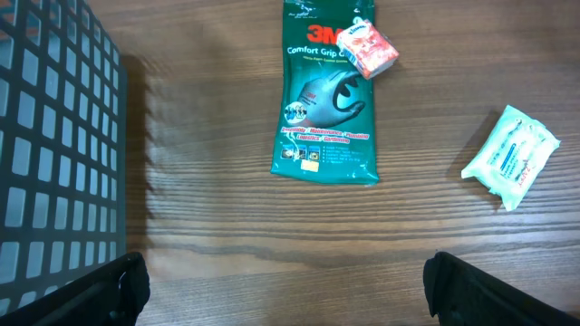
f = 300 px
the grey basket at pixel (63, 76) up/down offset (gripper frame) - Up by 2.7cm.
L/R offset from the jaws to the grey basket - Left by 20.6cm.
